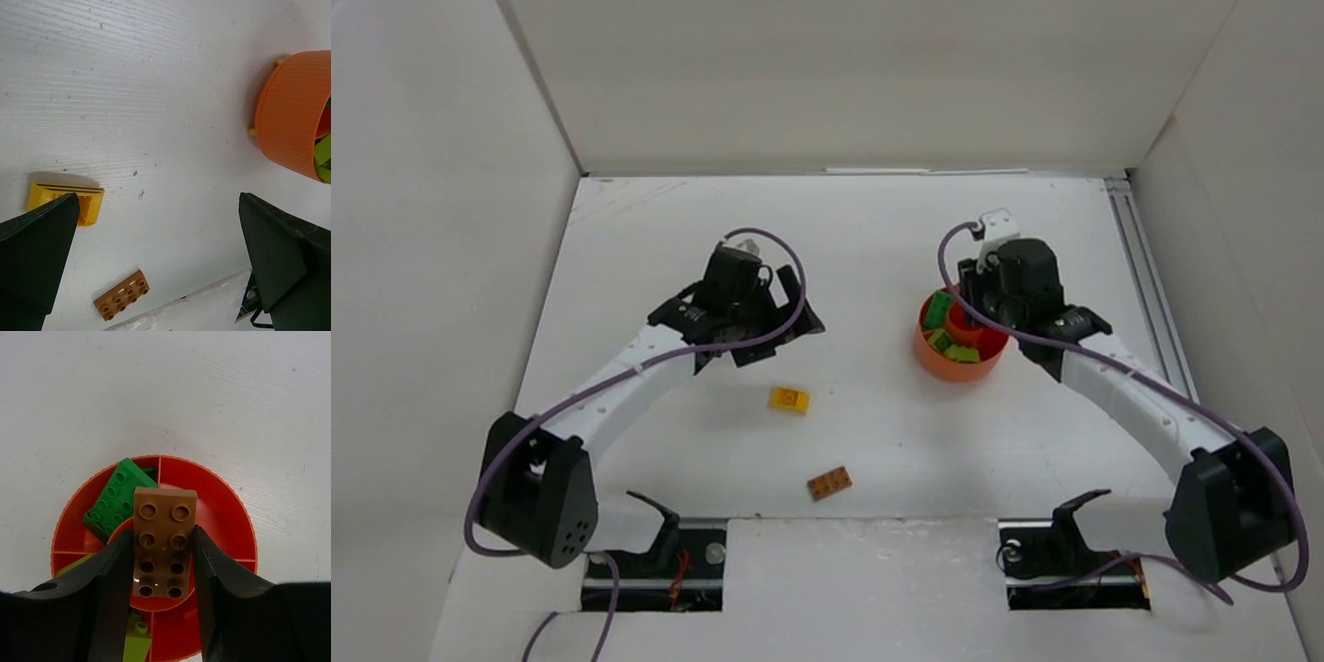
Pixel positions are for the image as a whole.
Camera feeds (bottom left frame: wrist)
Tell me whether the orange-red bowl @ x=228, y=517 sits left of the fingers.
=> no
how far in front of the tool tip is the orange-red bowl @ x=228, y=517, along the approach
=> Around 1.9 in forward.
